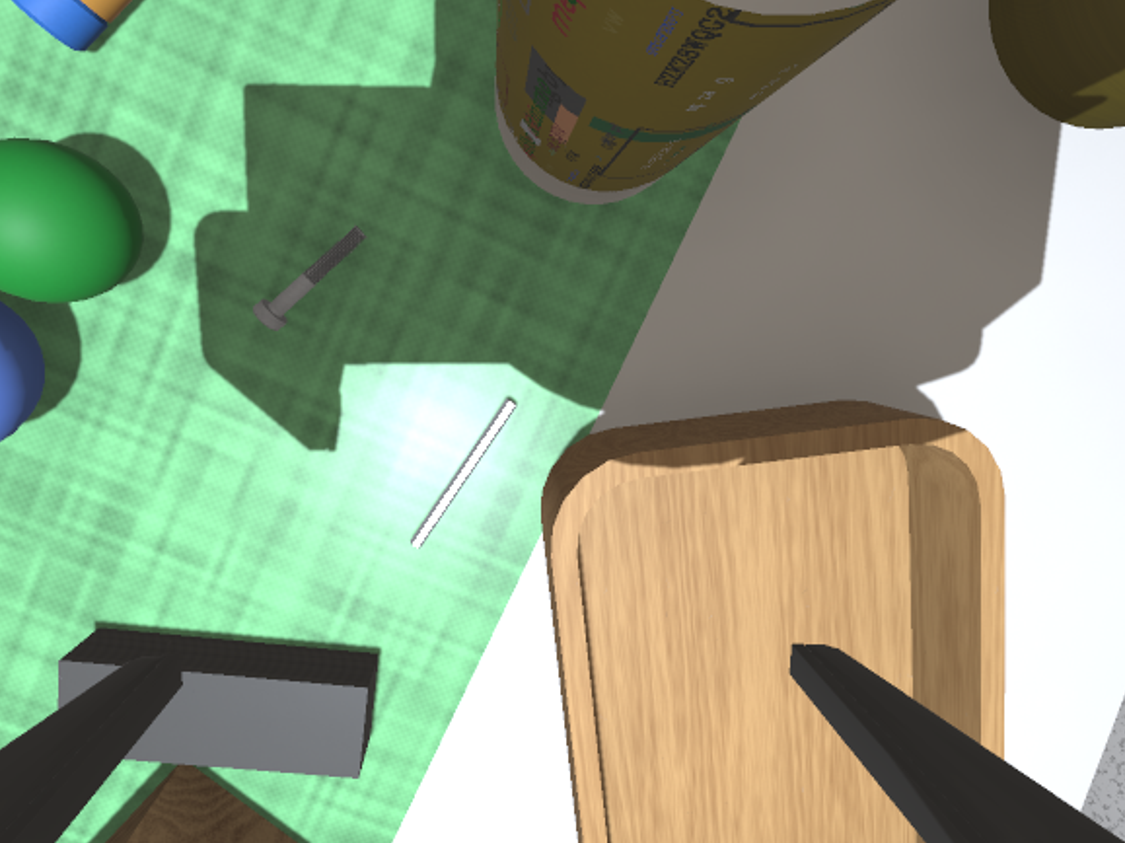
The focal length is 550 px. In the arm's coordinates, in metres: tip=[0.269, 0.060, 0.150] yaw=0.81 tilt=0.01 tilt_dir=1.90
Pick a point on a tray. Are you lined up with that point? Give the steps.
Tray: at (754, 588)
Spot straight below the gripper: (489, 497)
Offset right in the image ≈ 0.069 m
Offset up in the image ≈ -0.025 m
Image right, in the arm's axes = (cos(yaw), sin(yaw)) = (cos(0.81), sin(0.81)) = (0.689, 0.724)
Image up, in the arm's axes = (-sin(yaw), cos(yaw)) = (-0.724, 0.689)
Move = offset right * image right + offset up * image up = 0.069 * (0.689, 0.724) + (-0.025) * (-0.724, 0.689) = (0.066, 0.033) m
Target = tip + move = (0.269, 0.060) + (0.066, 0.033) = (0.335, 0.093) m
Length of the move = sqrt(0.066^2 + 0.033^2) = 0.074 m
Lined up (within 0.02 m)? 0.074 >= 0.02, so no
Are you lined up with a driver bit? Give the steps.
Driver bit: at (464, 474)
Spot straight below the gripper: (489, 497)
Offset right in the image ≈ -0.007 m
Offset up in the image ≈ 0.007 m
Image right, in the arm's axes = (cos(yaw), sin(yaw)) = (cos(0.81), sin(0.81)) = (0.689, 0.724)
Image up, in the arm's axes = (-sin(yaw), cos(yaw)) = (-0.724, 0.689)
Move = offset right * image right + offset up * image up = -0.007 * (0.689, 0.724) + 0.007 * (-0.724, 0.689) = (-0.010, 0.000) m
Target = tip + move = (0.269, 0.060) + (-0.010, 0.000) = (0.259, 0.060) m
Length of the move = sqrt((-0.010)^2 + 0.000^2) = 0.010 m
Lined up (within 0.02 m)? 0.010 < 0.02, so yes
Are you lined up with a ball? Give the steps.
Ball: at (39, 220)
Spot straight below the gripper: (489, 497)
Offset right in the image ≈ -0.082 m
Offset up in the image ≈ 0.064 m
Image right, in the arm's axes = (cos(yaw), sin(yaw)) = (cos(0.81), sin(0.81)) = (0.689, 0.724)
Image up, in the arm's axes = (-sin(yaw), cos(yaw)) = (-0.724, 0.689)
Move = offset right * image right + offset up * image up = -0.082 * (0.689, 0.724) + 0.064 * (-0.724, 0.689) = (-0.103, -0.015) m
Target = tip + move = (0.269, 0.060) + (-0.103, -0.015) = (0.166, 0.045) m
Length of the move = sqrt((-0.103)^2 + (-0.015)^2) = 0.104 m
Lined up (within 0.02 m)? 0.104 >= 0.02, so no
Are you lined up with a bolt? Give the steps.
Bolt: at (306, 281)
Spot straight below the gripper: (489, 497)
Offset right in the image ≈ -0.043 m
Offset up in the image ≈ 0.055 m
Image right, in the arm's axes = (cos(yaw), sin(yaw)) = (cos(0.81), sin(0.81)) = (0.689, 0.724)
Image up, in the arm's axes = (-sin(yaw), cos(yaw)) = (-0.724, 0.689)
Move = offset right * image right + offset up * image up = -0.043 * (0.689, 0.724) + 0.055 * (-0.724, 0.689) = (-0.069, 0.007) m
Target = tip + move = (0.269, 0.060) + (-0.069, 0.007) = (0.200, 0.067) m
Length of the move = sqrt((-0.069)^2 + 0.007^2) = 0.069 m
Lined up (within 0.02 m)? 0.069 >= 0.02, so no
